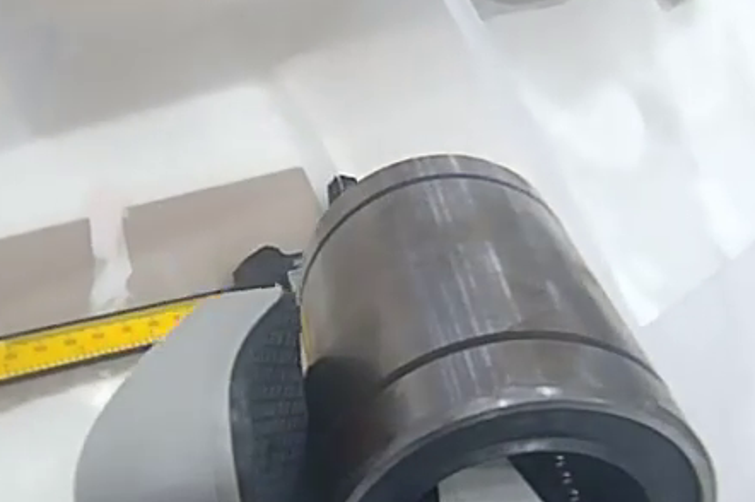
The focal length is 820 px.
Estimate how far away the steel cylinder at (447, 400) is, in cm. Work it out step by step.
Actual size ≈ 5.0 cm
Edge pixels: (310, 420), (654, 370)
Size in the image = √((654 − 310)² + (420 − 370)²) = 348 px
Distance from the camera = focal length × actual size ÷ size in the image = 820 × 5.0 ÷ 348 = 11.8 cm
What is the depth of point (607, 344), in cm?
11.5
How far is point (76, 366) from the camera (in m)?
0.282
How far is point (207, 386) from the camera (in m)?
0.112
